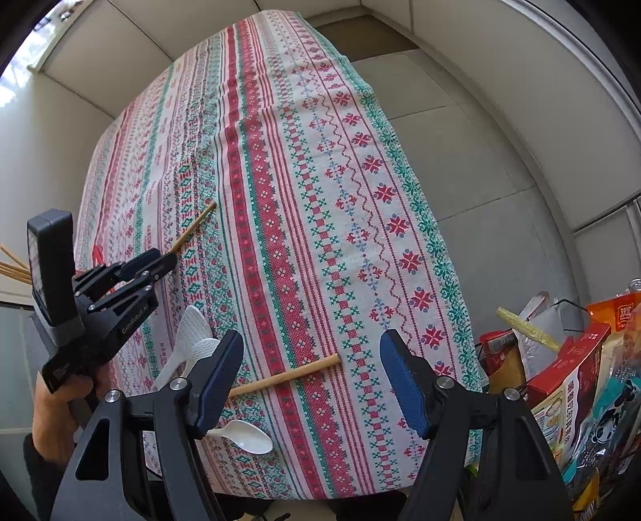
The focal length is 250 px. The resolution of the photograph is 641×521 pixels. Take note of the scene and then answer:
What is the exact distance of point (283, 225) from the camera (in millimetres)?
206

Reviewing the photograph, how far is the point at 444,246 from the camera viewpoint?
6.68 inches

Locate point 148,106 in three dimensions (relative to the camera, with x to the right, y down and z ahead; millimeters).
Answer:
(-347, -347, 341)

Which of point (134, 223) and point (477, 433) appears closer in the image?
point (477, 433)

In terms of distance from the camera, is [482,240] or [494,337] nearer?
[494,337]

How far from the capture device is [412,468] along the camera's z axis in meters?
0.146

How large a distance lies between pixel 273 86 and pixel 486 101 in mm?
569

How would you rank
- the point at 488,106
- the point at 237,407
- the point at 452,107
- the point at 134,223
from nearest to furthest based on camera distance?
the point at 237,407 < the point at 134,223 < the point at 488,106 < the point at 452,107

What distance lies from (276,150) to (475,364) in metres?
0.260

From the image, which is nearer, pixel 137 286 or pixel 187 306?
pixel 137 286

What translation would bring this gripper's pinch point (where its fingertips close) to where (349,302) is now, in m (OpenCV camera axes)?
(0.026, -0.013, 0.055)

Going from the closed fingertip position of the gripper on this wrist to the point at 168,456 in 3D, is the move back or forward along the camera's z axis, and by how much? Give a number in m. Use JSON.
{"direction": "back", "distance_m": 0.087}

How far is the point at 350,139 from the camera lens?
0.649ft

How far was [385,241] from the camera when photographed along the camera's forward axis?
18.0cm

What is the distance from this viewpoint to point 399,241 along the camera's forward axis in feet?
0.578

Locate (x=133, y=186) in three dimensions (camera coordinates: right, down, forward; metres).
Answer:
(-0.287, -0.134, 0.297)

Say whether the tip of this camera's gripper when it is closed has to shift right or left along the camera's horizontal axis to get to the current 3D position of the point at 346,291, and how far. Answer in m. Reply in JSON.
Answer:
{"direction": "right", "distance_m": 0.024}

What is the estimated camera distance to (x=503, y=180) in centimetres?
43.5

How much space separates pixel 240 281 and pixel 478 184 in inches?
21.80

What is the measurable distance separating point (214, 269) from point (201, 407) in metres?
0.170

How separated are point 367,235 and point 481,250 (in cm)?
40.7

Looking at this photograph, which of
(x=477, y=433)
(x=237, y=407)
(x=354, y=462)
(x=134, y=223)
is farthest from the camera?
(x=134, y=223)

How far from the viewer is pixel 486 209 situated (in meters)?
0.443

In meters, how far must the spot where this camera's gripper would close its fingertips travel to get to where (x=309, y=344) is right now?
0.062

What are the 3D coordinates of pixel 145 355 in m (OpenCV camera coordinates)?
(-0.205, 0.104, 0.236)

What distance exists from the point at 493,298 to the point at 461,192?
9.68 inches

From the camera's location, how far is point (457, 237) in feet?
1.501
